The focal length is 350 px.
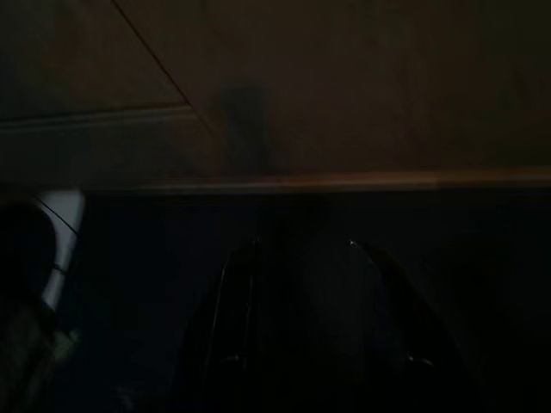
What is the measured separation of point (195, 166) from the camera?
25.75 inches

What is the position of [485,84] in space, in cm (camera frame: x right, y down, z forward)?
(23.2, -13.2, 38.9)

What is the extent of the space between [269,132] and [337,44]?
0.626ft

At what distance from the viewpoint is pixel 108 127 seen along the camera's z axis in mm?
536

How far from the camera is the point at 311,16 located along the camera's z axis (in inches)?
12.52

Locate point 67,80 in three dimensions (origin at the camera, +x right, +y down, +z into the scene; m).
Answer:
(-0.259, -0.151, 0.432)

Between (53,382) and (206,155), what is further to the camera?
(53,382)

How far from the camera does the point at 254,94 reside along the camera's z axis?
1.420 feet

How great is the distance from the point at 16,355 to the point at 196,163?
547mm

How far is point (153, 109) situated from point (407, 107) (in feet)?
1.10

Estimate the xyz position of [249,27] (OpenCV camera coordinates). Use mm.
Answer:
(-26, -168, 335)

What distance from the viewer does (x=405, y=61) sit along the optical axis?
0.36 meters

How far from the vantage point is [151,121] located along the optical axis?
511mm

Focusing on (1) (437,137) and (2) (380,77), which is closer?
(2) (380,77)

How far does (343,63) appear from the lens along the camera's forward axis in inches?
14.63

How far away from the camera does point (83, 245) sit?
849 millimetres

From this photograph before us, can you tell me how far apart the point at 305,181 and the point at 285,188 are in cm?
4.8

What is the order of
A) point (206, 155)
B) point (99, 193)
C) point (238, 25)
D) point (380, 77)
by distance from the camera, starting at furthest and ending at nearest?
point (99, 193)
point (206, 155)
point (380, 77)
point (238, 25)

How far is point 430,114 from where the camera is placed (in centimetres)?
45.3

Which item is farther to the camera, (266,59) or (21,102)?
(21,102)

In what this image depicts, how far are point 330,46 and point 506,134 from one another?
0.31 m

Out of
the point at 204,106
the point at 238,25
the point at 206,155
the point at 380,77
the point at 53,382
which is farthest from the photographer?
the point at 53,382

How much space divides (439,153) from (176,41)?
417 mm
